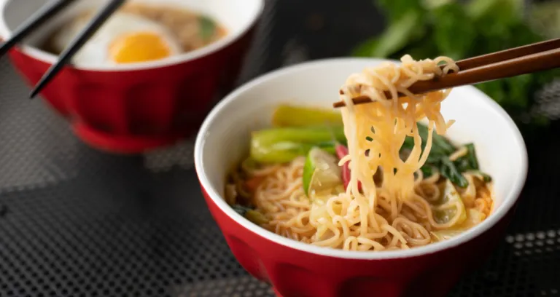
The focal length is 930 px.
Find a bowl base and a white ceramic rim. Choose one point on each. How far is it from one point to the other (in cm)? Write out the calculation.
Bowl base: at (122, 140), depth ≈ 53.8 cm
White ceramic rim: at (345, 253), depth ≈ 36.8 cm
Gap in the image plane ≈ 12.7 cm
Depth gap = 53.8 - 36.8 = 17.0 cm
Distance = sqrt(gap in the image plane^2 + depth gap^2) = sqrt(12.7^2 + 17.0^2) = 21.2 cm
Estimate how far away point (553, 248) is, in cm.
46.1
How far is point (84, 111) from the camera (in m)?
0.515
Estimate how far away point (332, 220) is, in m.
0.413
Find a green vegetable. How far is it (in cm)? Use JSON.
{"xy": [292, 143], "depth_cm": 46.4}
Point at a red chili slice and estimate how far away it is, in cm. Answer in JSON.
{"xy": [345, 167], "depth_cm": 43.8}
